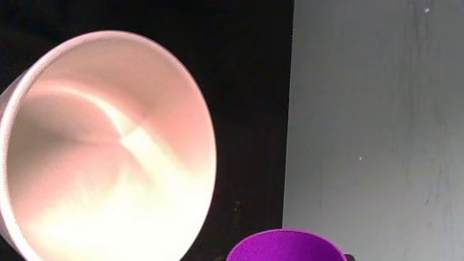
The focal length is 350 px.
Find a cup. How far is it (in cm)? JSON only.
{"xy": [97, 146], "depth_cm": 23.2}
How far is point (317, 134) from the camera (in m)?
0.810
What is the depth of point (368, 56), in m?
0.779
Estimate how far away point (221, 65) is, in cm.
38.6
